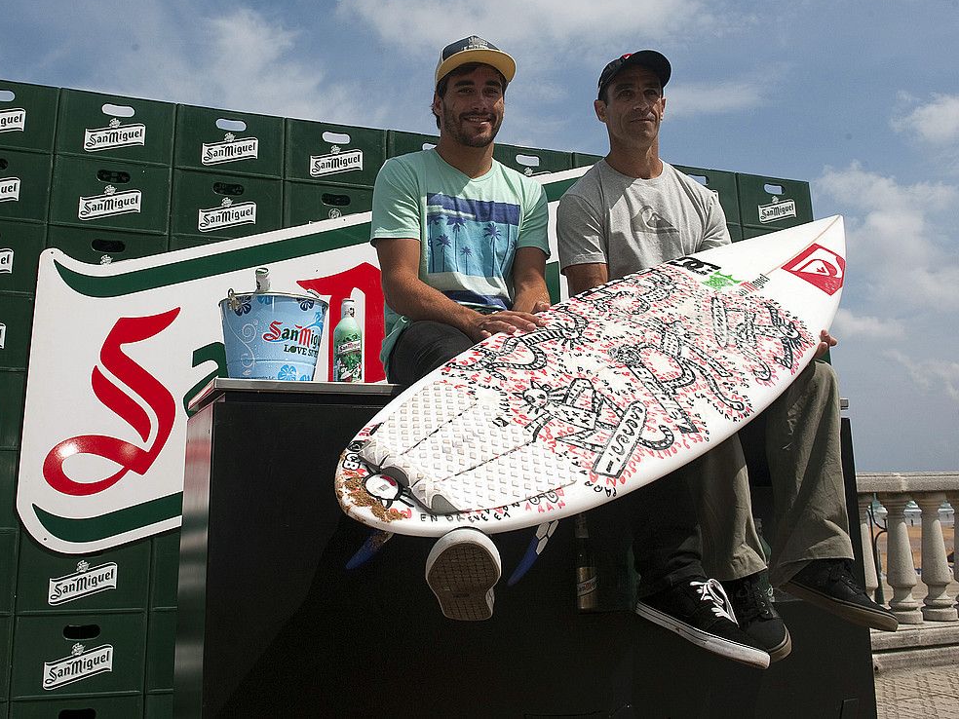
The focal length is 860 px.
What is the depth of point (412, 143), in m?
3.85
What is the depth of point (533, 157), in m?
4.04
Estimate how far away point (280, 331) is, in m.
1.98
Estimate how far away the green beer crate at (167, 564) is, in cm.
320.5
